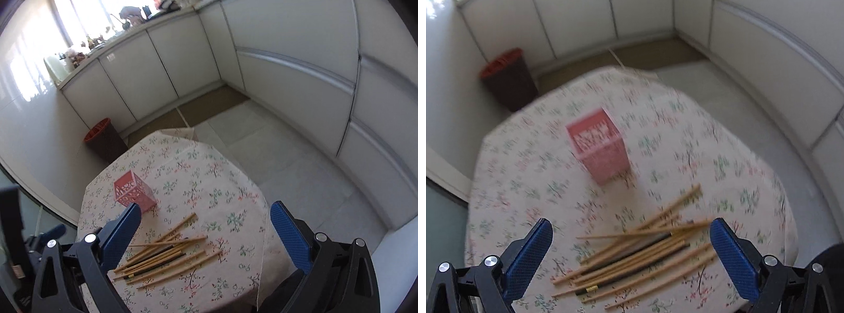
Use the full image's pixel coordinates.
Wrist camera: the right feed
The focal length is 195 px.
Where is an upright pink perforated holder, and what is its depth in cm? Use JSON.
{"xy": [601, 147], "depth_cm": 25.8}
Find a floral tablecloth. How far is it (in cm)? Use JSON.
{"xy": [557, 200], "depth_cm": 33.5}
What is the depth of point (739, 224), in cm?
27.8
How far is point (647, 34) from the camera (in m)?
1.07
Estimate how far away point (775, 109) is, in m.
0.64
